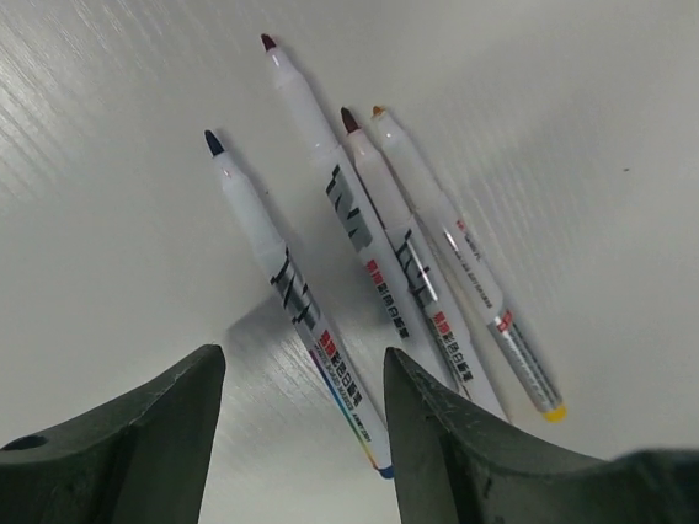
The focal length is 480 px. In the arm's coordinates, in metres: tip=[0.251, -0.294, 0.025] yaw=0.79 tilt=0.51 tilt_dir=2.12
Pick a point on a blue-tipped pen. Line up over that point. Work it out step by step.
Blue-tipped pen: at (287, 295)
Where the gripper would land: (323, 347)
Offset right in the picture ≈ -0.011 m
Offset up in the picture ≈ 0.018 m
Picture right, in the arm's axes = (cos(yaw), sin(yaw)) = (cos(0.79), sin(0.79)) = (0.704, 0.710)
Picture up, in the arm's axes = (-sin(yaw), cos(yaw)) = (-0.710, 0.704)
Move = offset right × picture right + offset up × picture up = -0.011 × (0.704, 0.710) + 0.018 × (-0.710, 0.704) = (-0.021, 0.005) m
Goal = tip + move = (0.251, -0.294) + (-0.021, 0.005) = (0.230, -0.289) m
Length of the move = √((-0.021)² + 0.005²) = 0.022 m
Lined up to begin with (within 0.02 m)? 0.022 ≥ 0.02, so no
